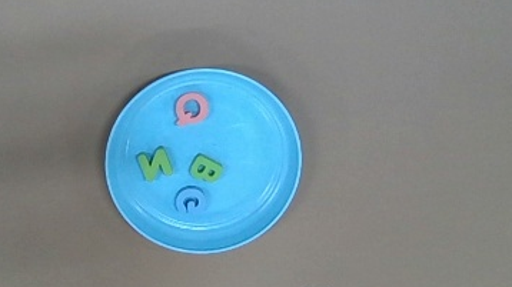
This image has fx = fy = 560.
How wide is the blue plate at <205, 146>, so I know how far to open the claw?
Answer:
0.199 meters.
